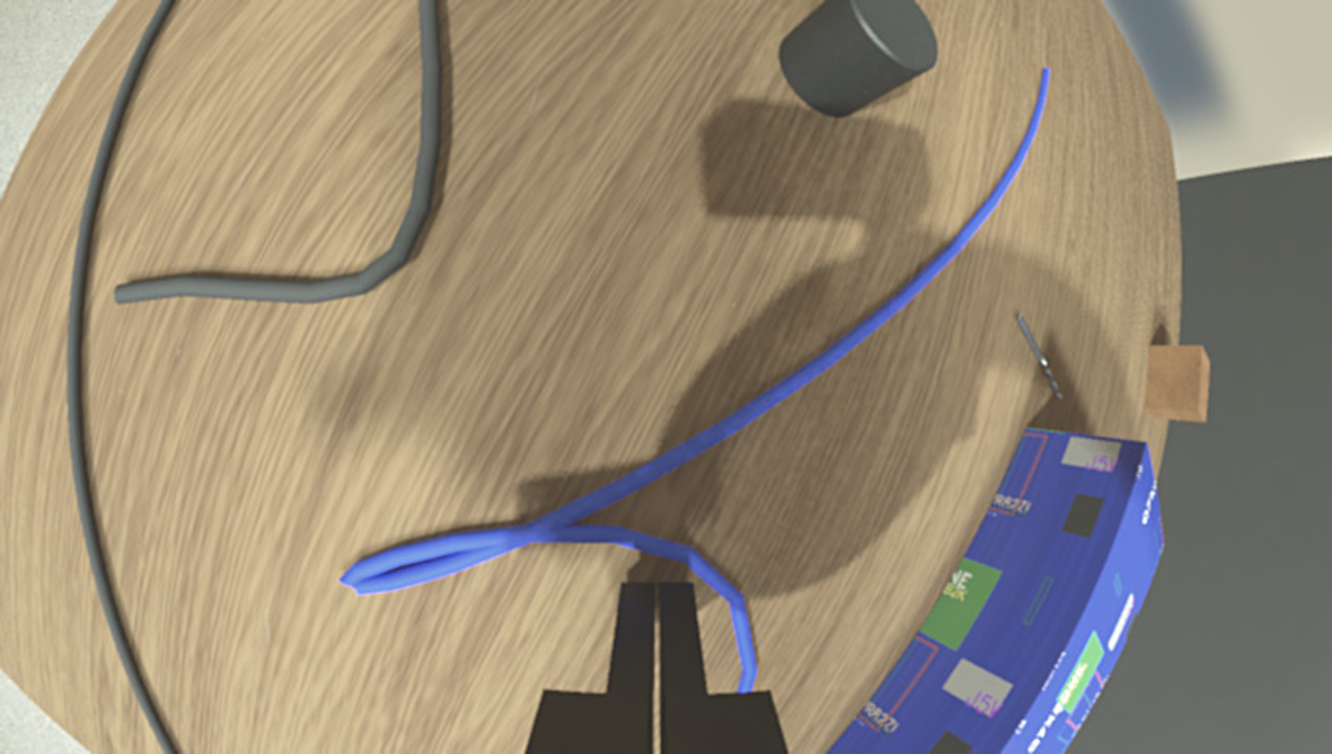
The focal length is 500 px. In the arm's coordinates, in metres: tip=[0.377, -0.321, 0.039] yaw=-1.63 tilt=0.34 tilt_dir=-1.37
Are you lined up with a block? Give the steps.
Block: pixel (1177, 382)
Spot straight below the gripper: (651, 601)
Offset right in the picture ~ 0.392 m
Offset up in the picture ~ 0.055 m
Picture right, in the arm's axes = (cos(yaw), sin(yaw)) = (cos(-1.63), sin(-1.63)) = (-0.059, -0.998)
Picture up, in the arm's axes = (-sin(yaw), cos(yaw)) = (0.998, -0.059)
Move = offset right * picture right + offset up * picture up = 0.392 * (-0.059, -0.998) + 0.055 * (0.998, -0.059) = (0.032, -0.394) m
Goal = tip + move = (0.377, -0.321) + (0.032, -0.394) = (0.409, -0.715) m
Distance to move = sqrt(0.032**2 + (-0.394)**2) = 0.395 m
Lined up (within 0.02 m)? 0.395 >= 0.02, so no
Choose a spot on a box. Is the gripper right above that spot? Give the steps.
Box: pixel (1026, 608)
Spot straight below the gripper: (651, 601)
Offset right in the picture ~ 0.126 m
Offset up in the picture ~ -0.022 m
Picture right, in the arm's axes = (cos(yaw), sin(yaw)) = (cos(-1.63), sin(-1.63)) = (-0.059, -0.998)
Picture up, in the arm's axes = (-sin(yaw), cos(yaw)) = (0.998, -0.059)
Move = offset right * picture right + offset up * picture up = 0.126 * (-0.059, -0.998) + (-0.022) * (0.998, -0.059) = (-0.029, -0.124) m
Goal = tip + move = (0.377, -0.321) + (-0.029, -0.124) = (0.348, -0.445) m
Distance to move = sqrt((-0.029)**2 + (-0.124)**2) = 0.127 m
Lined up (within 0.02 m)? 0.127 >= 0.02, so no
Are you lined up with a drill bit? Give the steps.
Drill bit: pixel (1035, 352)
Spot straight below the gripper: (651, 601)
Offset right in the picture ~ 0.178 m
Offset up in the picture ~ 0.071 m
Picture right, in the arm's axes = (cos(yaw), sin(yaw)) = (cos(-1.63), sin(-1.63)) = (-0.059, -0.998)
Picture up, in the arm's axes = (-sin(yaw), cos(yaw)) = (0.998, -0.059)
Move = offset right * picture right + offset up * picture up = 0.178 * (-0.059, -0.998) + 0.071 * (0.998, -0.059) = (0.060, -0.182) m
Goal = tip + move = (0.377, -0.321) + (0.060, -0.182) = (0.437, -0.503) m
Distance to move = sqrt(0.060**2 + (-0.182)**2) = 0.192 m
Lined up (within 0.02 m)? 0.192 >= 0.02, so no
